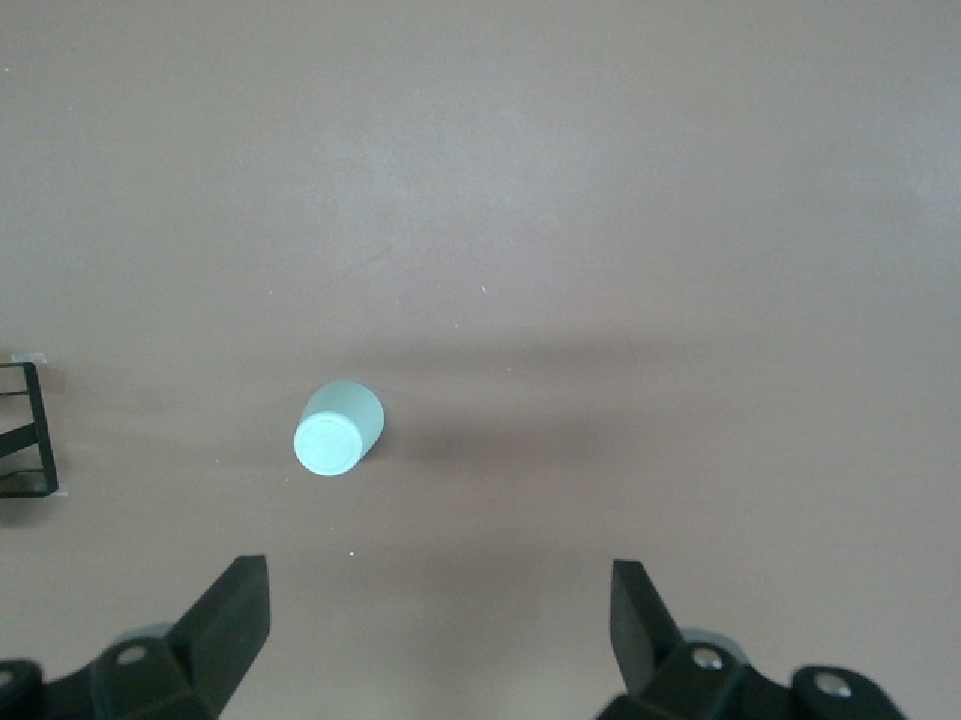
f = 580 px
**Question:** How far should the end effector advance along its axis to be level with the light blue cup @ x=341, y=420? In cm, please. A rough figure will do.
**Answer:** about 31 cm

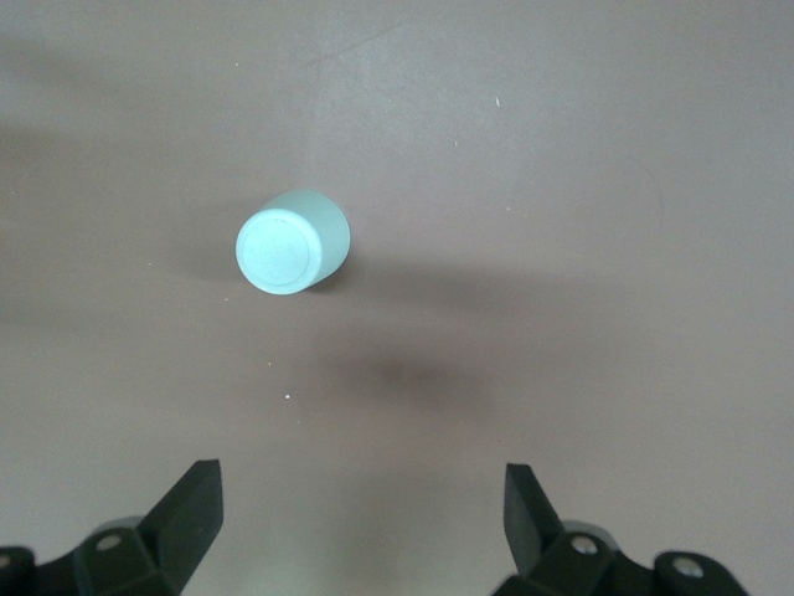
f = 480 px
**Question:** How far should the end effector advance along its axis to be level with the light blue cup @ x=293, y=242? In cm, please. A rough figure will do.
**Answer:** about 15 cm

